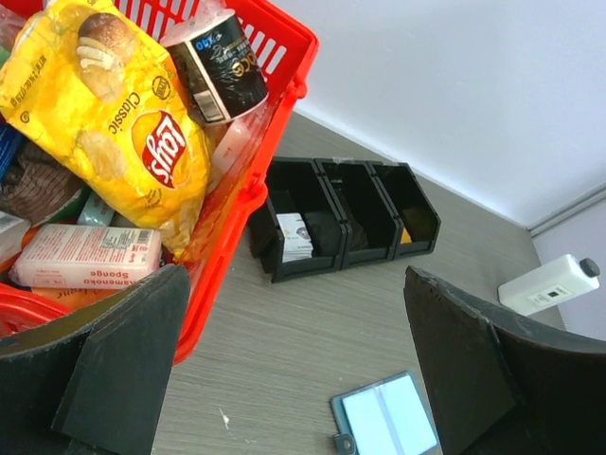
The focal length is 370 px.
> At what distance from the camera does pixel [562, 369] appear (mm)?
The camera is separated from pixel [562, 369] by 60 mm.
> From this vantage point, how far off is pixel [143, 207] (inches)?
Looking through the camera, pixel [143, 207] is about 14.0 in away.
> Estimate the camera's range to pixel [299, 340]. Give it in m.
In this image, the depth of pixel [299, 340] is roughly 0.506 m.
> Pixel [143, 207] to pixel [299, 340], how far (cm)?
The estimated distance from pixel [299, 340] to pixel [143, 207] is 27.3 cm.
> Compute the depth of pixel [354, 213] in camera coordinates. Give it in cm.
Measured from the camera, pixel [354, 213] is 69.3 cm away.
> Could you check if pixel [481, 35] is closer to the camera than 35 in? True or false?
True.
